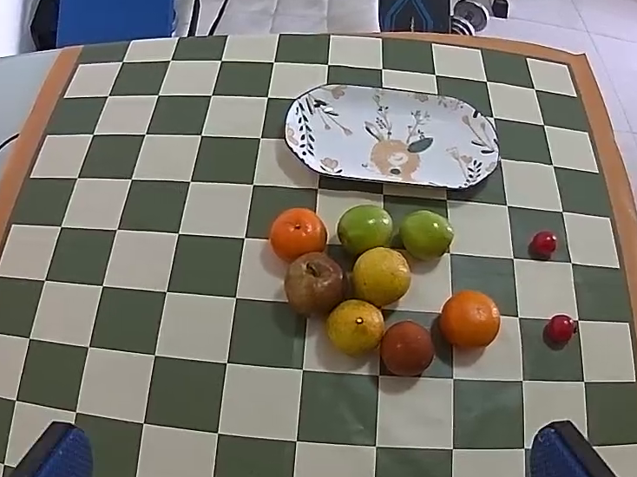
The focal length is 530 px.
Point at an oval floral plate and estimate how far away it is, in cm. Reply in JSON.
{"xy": [342, 127], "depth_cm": 68.4}
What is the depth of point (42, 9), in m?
1.160
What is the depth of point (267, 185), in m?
0.650
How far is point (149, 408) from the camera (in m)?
0.527
